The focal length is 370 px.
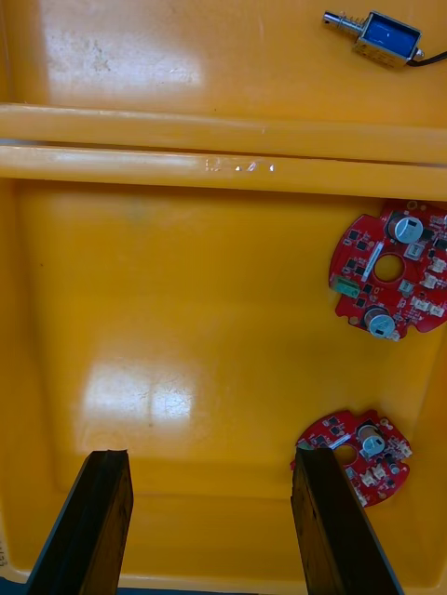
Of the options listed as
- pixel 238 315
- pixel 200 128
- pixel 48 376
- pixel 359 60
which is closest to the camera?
pixel 200 128

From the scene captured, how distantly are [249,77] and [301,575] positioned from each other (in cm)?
34.9

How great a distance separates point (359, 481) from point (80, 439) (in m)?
0.233

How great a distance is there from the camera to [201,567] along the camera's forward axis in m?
0.277

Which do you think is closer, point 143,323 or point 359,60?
point 359,60

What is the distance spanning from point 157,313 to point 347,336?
139mm

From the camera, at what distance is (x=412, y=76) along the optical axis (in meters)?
0.210

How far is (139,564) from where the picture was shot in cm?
27.7

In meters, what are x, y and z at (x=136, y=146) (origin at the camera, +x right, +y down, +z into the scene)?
(-0.036, -0.065, 0.167)

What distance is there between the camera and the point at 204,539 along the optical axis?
294 mm

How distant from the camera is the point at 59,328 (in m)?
0.268

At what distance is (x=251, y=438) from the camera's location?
0.299 metres

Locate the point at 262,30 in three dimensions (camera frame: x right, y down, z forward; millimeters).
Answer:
(27, -146, 204)

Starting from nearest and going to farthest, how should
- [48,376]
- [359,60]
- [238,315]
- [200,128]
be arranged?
[200,128] < [359,60] < [238,315] < [48,376]

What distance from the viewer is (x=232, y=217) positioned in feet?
0.784

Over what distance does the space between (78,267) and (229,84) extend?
0.499ft

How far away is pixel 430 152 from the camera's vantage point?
0.538 feet

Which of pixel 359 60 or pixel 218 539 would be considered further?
pixel 218 539

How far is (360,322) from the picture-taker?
0.833ft

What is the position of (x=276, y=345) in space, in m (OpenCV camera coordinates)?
(0.045, 0.042, 0.270)

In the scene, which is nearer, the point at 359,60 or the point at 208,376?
the point at 359,60

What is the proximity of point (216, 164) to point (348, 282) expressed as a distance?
0.425 feet

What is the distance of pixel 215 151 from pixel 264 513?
30.0 cm
